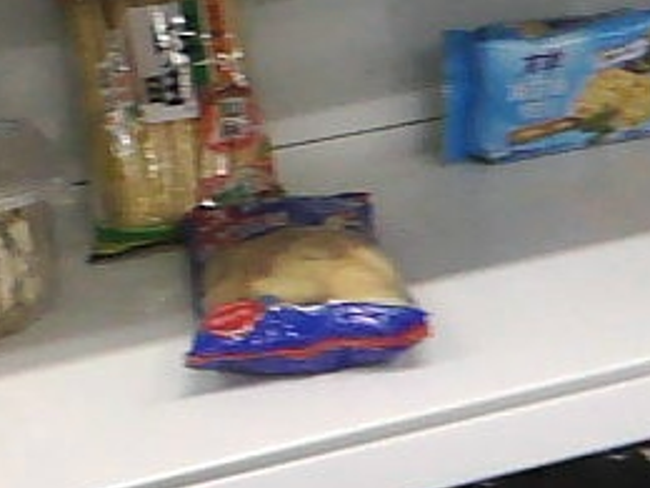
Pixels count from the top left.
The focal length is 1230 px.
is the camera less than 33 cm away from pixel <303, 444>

no

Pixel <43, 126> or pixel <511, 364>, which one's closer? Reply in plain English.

Pixel <511, 364> is closest.

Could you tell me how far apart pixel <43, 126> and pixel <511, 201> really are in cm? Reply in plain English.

Straight line: 30.6 cm.

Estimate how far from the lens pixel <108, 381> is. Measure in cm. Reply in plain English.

It's about 60.3 cm away.

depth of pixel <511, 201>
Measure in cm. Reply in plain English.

77.2 cm from the camera.

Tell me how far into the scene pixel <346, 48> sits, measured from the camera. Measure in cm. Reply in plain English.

I'd say 86.7 cm.

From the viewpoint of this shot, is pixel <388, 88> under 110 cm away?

yes

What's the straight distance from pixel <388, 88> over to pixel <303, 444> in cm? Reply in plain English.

Just about 41.0 cm.

